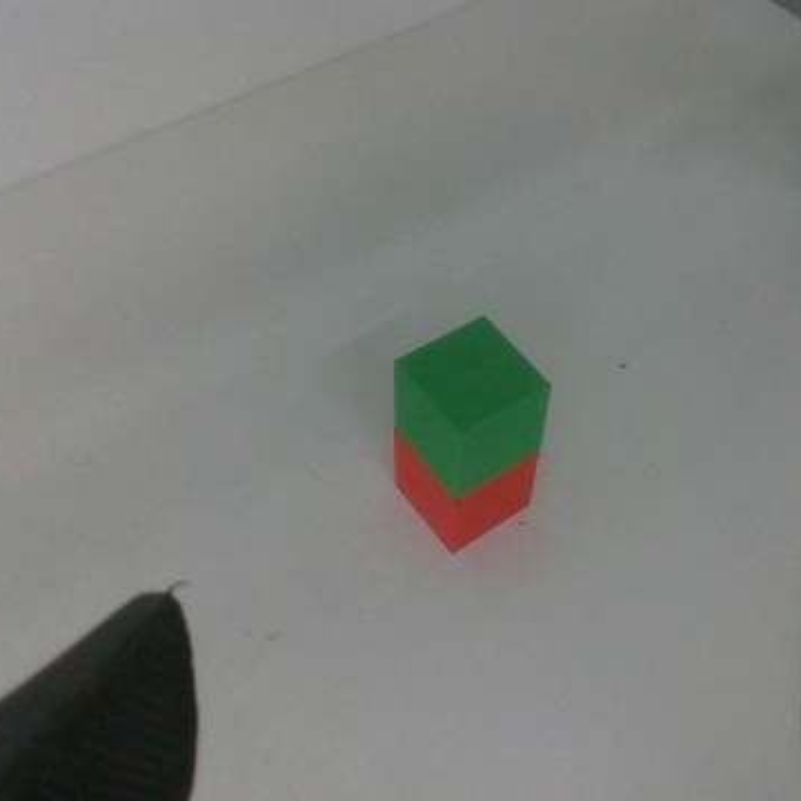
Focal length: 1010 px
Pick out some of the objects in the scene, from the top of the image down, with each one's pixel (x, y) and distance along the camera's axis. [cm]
green cube: [468, 401], 43.0 cm
red cube: [457, 523], 48.3 cm

